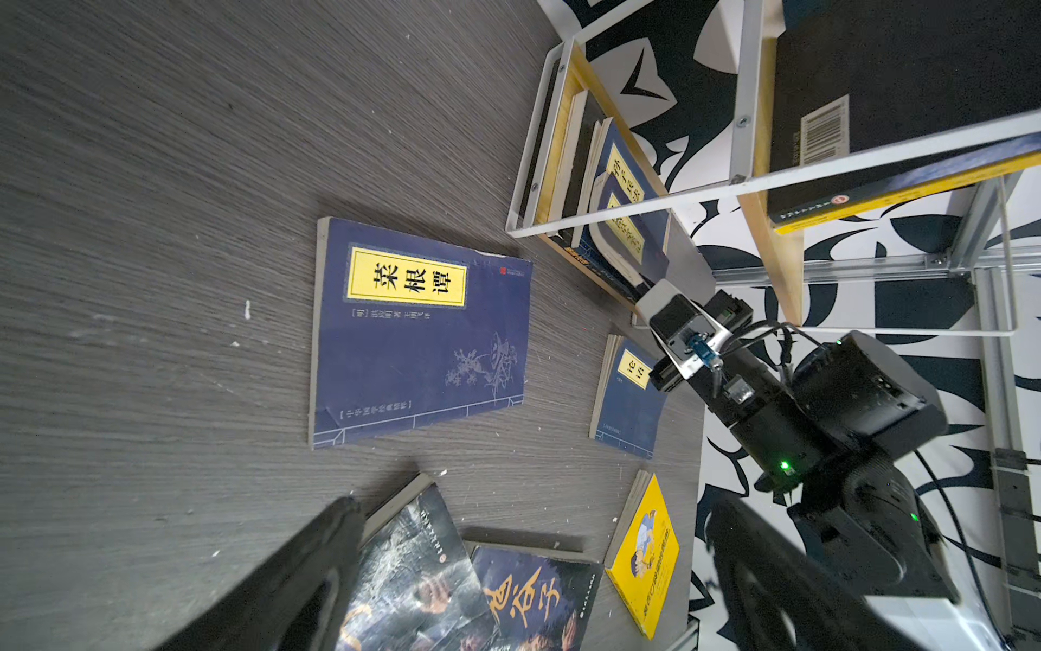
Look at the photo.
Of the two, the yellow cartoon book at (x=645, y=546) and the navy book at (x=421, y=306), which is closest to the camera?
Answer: The navy book.
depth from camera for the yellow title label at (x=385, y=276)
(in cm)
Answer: Roughly 24.6 centimetres.
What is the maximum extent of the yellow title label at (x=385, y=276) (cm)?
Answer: Roughly 9.0 centimetres.
